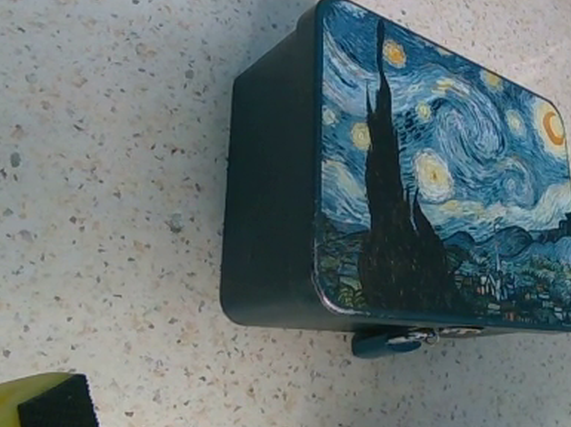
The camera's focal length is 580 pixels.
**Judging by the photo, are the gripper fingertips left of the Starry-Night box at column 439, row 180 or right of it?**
Left.

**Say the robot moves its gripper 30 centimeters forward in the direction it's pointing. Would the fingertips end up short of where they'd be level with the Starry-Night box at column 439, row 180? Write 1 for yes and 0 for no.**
0

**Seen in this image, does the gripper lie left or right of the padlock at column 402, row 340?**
Left.

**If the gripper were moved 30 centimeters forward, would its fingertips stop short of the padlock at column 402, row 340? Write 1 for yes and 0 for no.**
0

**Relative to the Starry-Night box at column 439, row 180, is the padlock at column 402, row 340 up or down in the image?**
Down.

